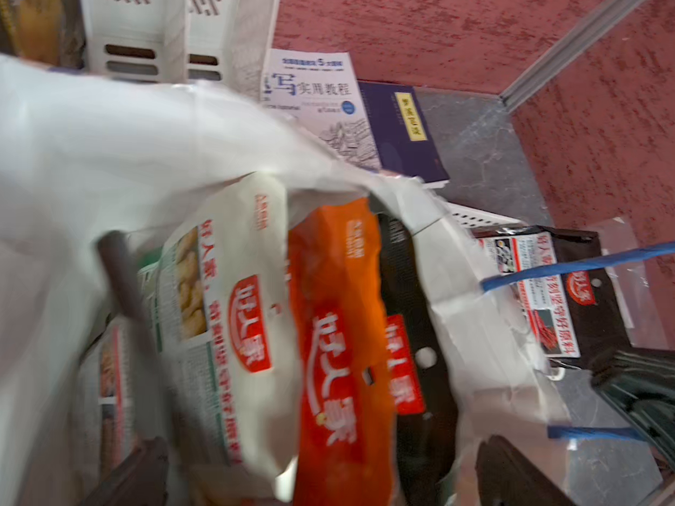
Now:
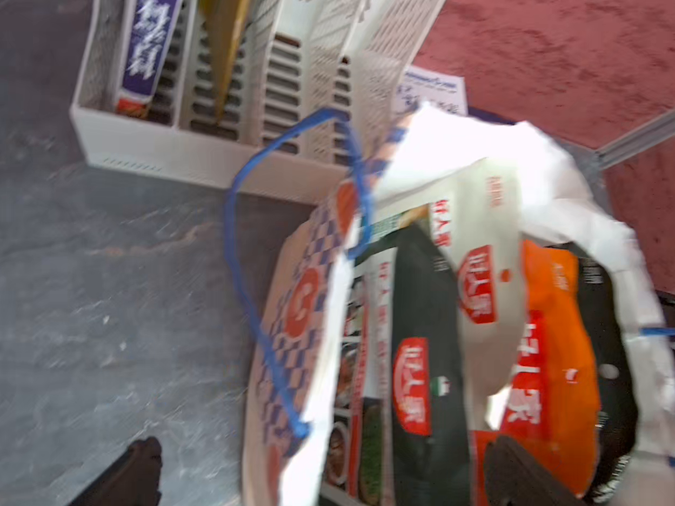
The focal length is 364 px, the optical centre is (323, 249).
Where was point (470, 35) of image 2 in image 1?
[341, 6]
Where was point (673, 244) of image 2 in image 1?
[584, 172]
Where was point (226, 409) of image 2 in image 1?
hidden
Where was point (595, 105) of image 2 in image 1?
[487, 51]
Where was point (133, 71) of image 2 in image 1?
out of view
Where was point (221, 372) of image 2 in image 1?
hidden
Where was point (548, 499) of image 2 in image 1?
on the gripper
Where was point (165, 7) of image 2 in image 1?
out of view
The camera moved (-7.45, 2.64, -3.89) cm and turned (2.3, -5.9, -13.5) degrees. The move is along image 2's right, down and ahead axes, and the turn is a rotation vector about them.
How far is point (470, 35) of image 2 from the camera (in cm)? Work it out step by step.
Same point in image 1: (341, 6)
Lens distortion: small, but non-square pixels can throw off triangulation
Depth ≈ 54.8 cm
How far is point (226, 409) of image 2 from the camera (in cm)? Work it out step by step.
Same point in image 1: hidden, so can't triangulate
Depth ≈ 37.0 cm
